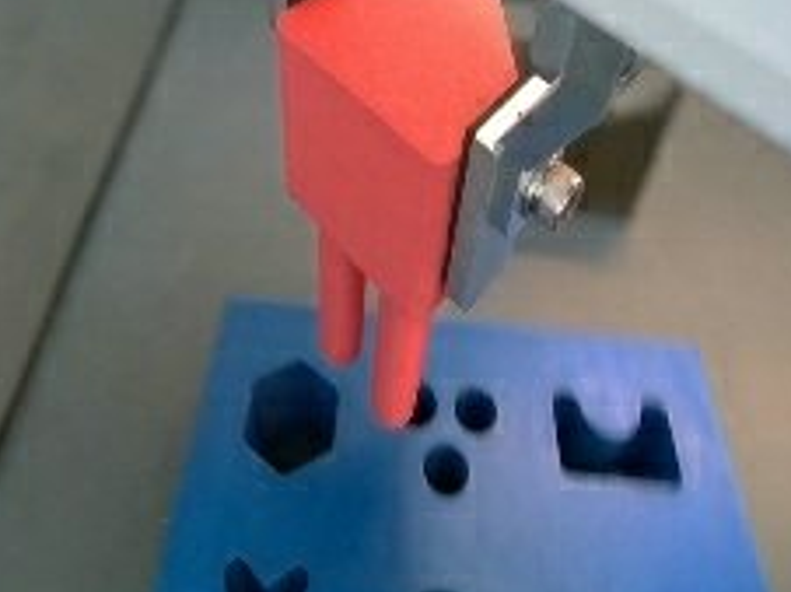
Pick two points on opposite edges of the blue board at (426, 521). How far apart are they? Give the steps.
Real size ~ 22.7 cm
Edge pixels: (176, 521), (743, 521)
Size in the image = 743 - 176 = 567 px
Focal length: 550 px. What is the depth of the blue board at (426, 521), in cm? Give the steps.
Distance from the camera = focal length * real size / size in the image = 550 * 22.7 / 567 = 22.0 cm
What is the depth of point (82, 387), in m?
0.306
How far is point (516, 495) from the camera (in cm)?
22.3
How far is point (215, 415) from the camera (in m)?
0.241
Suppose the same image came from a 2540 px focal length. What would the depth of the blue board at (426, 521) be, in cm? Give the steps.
Distance from the camera = focal length * real size / size in the image = 2540 * 22.7 / 567 = 101.7 cm
